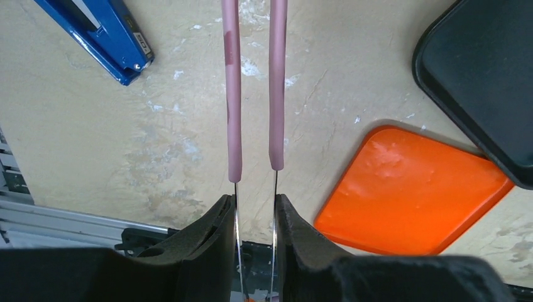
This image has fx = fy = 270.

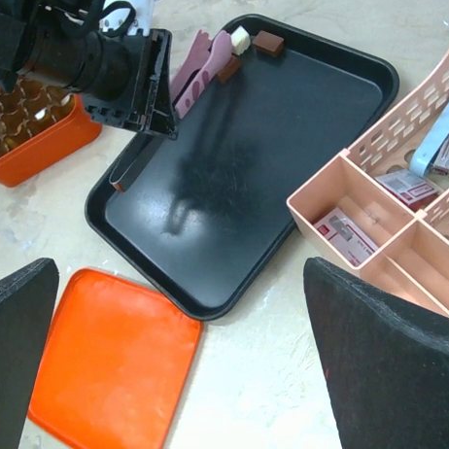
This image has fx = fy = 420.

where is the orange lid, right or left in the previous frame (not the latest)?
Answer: Right.
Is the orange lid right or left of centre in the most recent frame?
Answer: Left.
